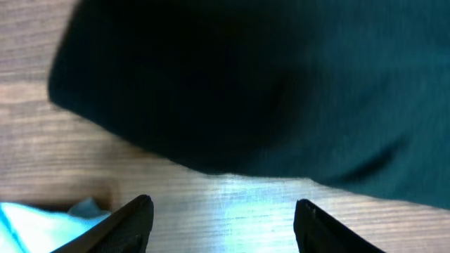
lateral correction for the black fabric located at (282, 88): right
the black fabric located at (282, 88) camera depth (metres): 0.115
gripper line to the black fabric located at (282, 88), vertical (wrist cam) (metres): 0.039 up
